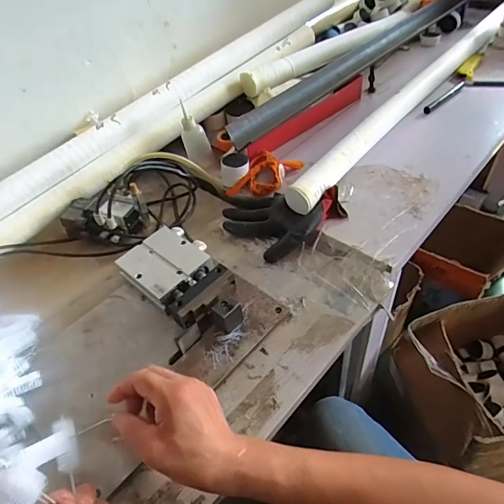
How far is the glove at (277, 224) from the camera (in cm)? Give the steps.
Endpoints: (227, 231), (347, 213)
True size ≈ 19.7 cm
Size in the image = √((347 − 227)² + (231 − 213)²) = 121 px
Focal length ≈ 400 px
Depth = focal length × true size ÷ size in the image = 400 × 19.7 ÷ 121 = 65.1 cm
